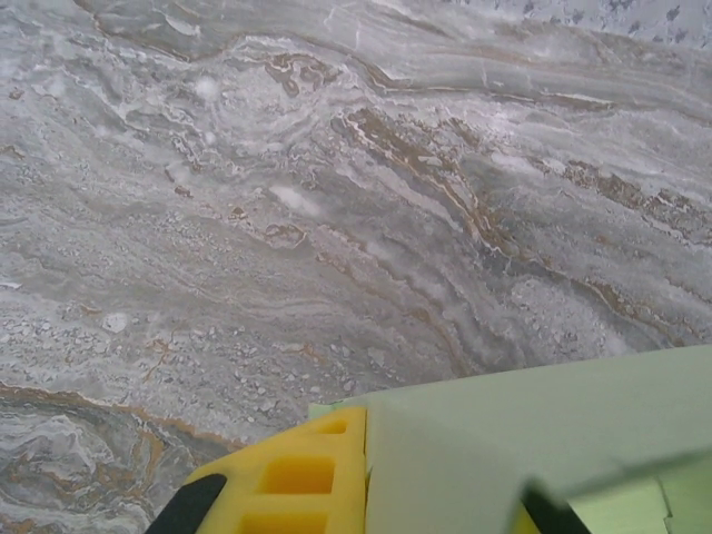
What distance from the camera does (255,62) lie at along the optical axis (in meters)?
0.32

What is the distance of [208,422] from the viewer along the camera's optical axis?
190mm

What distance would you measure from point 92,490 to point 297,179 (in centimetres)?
18.4

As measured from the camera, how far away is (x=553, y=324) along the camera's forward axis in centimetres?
24.4

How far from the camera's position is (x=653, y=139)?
34.7 centimetres

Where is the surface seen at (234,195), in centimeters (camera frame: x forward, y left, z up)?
(25.3, 7.4, 4.2)

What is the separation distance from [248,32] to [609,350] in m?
0.33

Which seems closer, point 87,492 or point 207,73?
point 87,492

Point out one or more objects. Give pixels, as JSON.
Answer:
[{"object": "paper box", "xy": [534, 428]}]

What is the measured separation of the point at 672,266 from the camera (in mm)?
281

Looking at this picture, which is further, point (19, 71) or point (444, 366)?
point (19, 71)

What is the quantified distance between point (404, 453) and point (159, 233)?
0.20 meters

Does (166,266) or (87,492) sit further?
(166,266)

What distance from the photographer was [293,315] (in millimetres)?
222

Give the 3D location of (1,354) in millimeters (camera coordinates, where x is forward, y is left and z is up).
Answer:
(190, 159, -38)

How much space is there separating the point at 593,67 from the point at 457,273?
0.896 ft

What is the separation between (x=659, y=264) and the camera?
0.918 feet

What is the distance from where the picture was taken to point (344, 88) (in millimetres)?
316
